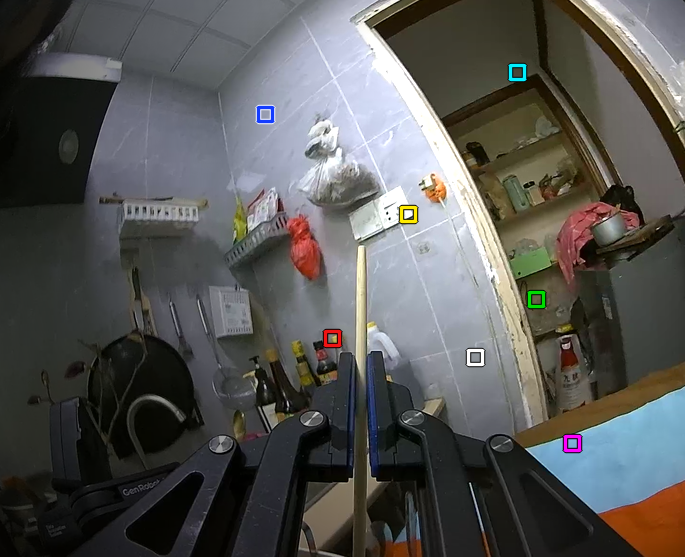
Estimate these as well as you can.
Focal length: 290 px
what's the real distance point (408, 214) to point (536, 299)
56.5 inches

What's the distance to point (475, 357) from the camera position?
24.8 inches

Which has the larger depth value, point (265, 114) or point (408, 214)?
Point (265, 114)

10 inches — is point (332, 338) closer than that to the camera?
Nope

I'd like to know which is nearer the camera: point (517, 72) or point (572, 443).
Point (572, 443)

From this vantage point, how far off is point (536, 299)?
62.4 inches

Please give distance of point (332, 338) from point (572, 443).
25.9 inches

